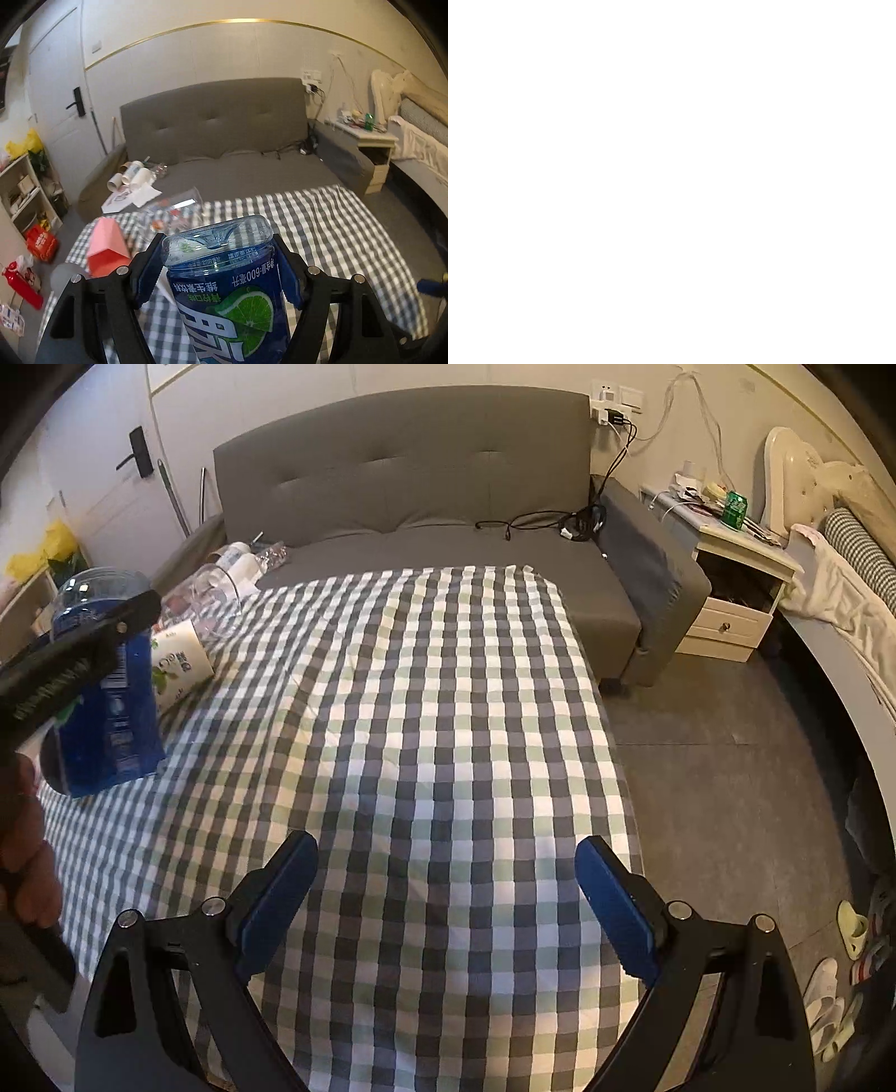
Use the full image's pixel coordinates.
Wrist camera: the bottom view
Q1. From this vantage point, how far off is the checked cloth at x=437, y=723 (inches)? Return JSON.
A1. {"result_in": 7.6}

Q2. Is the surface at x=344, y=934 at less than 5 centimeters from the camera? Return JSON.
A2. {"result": false}

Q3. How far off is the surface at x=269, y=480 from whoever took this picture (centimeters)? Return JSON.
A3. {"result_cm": 73.8}

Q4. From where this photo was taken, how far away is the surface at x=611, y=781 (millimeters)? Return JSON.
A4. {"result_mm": 165}

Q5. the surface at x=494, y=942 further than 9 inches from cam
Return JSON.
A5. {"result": false}

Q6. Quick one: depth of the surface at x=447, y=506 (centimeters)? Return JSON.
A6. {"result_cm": 81.6}

